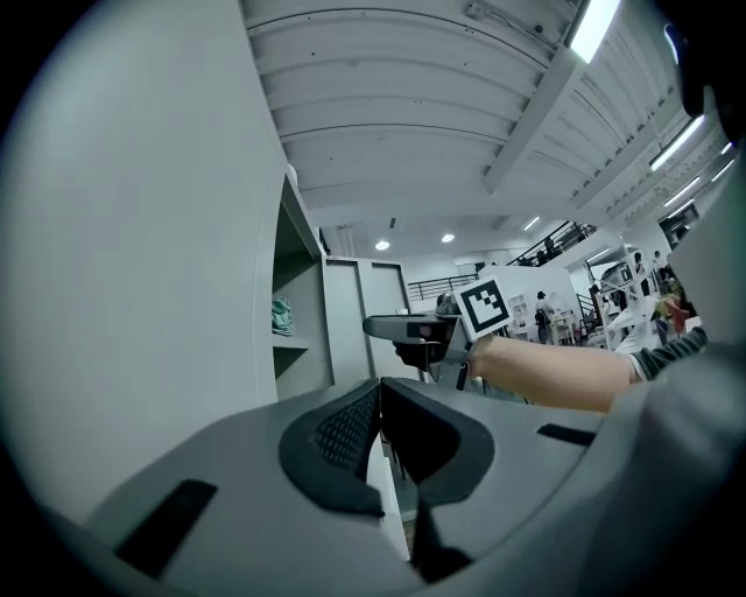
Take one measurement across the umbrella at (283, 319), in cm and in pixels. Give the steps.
True span: about 6.3 cm
Endpoints: (283, 297), (283, 335)
Span in the image = 335 - 297 = 38 px
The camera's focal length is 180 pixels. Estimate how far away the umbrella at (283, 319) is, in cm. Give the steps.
Depth = focal length * true span / span in the image = 180 * 6.3 / 38 = 29.8 cm
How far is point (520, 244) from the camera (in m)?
5.657
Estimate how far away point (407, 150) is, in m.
1.123
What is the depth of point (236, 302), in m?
0.103
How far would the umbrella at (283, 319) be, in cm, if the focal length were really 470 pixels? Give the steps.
Depth = focal length * true span / span in the image = 470 * 6.3 / 38 = 77.9 cm
